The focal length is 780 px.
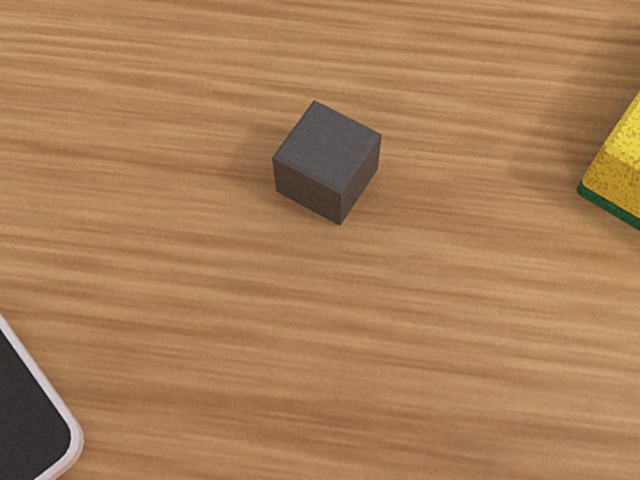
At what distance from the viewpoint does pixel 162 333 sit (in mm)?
268

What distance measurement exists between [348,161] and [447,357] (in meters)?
0.074

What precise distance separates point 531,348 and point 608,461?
0.139 ft

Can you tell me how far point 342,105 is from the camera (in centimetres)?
30.4

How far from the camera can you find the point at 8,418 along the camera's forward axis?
0.248 metres

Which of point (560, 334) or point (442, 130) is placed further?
point (442, 130)

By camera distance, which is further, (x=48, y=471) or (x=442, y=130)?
(x=442, y=130)

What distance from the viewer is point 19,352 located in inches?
10.12

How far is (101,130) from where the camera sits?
0.988 ft

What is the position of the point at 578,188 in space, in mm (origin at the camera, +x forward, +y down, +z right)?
(285, -19, 94)

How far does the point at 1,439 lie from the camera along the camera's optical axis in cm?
24.5

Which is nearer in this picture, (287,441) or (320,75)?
(287,441)

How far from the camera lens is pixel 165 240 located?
282 millimetres

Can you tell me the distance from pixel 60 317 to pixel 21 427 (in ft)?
0.132

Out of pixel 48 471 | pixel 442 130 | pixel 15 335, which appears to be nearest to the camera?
pixel 48 471

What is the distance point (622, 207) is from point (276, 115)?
132 millimetres

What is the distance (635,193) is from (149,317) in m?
0.171

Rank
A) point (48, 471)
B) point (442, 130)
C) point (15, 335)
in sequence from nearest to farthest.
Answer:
point (48, 471)
point (15, 335)
point (442, 130)

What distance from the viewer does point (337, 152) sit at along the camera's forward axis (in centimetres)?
26.4

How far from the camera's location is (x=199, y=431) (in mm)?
254

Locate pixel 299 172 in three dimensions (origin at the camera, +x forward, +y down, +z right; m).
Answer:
(0.263, -0.023, -0.007)

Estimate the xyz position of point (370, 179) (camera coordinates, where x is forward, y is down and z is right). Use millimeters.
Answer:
(289, -22, 19)

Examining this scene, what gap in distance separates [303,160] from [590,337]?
0.114 m
